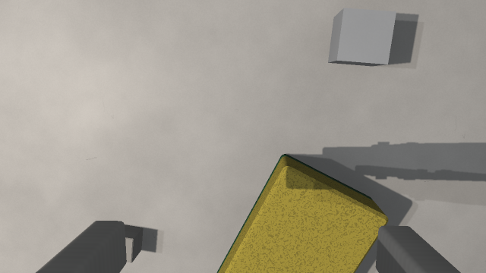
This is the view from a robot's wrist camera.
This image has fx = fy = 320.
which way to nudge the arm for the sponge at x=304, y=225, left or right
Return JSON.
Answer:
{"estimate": "right"}
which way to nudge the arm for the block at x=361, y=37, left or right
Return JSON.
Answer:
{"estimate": "right"}
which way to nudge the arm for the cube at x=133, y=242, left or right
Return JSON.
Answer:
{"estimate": "left"}
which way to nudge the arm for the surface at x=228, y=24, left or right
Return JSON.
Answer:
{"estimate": "left"}
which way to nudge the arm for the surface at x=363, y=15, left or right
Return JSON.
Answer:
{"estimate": "right"}
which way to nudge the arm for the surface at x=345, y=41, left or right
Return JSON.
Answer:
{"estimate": "right"}
